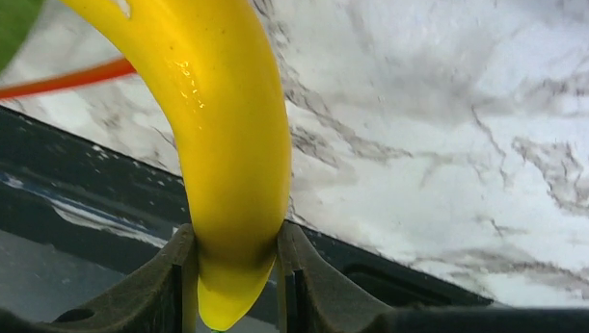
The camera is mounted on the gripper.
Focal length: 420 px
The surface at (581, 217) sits 25.7 cm from the camera.
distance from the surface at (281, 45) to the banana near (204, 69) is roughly 11.3 cm
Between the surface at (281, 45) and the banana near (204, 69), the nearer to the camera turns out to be the banana near (204, 69).
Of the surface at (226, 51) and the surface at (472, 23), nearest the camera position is the surface at (226, 51).
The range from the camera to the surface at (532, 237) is 27.0 cm.
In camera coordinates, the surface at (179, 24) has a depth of 9.2 cm.
